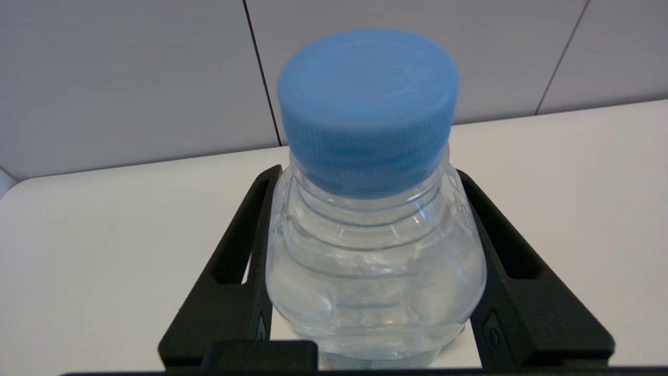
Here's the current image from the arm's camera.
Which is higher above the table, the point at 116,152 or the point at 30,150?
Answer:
The point at 30,150.
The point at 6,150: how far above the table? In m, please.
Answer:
Approximately 0.062 m.
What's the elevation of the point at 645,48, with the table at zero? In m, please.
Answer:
Approximately 0.101 m.
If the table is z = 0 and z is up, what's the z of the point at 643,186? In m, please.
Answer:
Approximately 0.000 m.
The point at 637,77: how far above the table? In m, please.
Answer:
Approximately 0.054 m.
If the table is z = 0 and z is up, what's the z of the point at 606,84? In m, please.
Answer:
Approximately 0.048 m.
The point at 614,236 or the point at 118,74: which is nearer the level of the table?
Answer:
The point at 614,236.
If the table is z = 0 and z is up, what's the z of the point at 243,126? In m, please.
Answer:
Approximately 0.050 m.
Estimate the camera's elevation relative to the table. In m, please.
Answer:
Approximately 0.341 m.
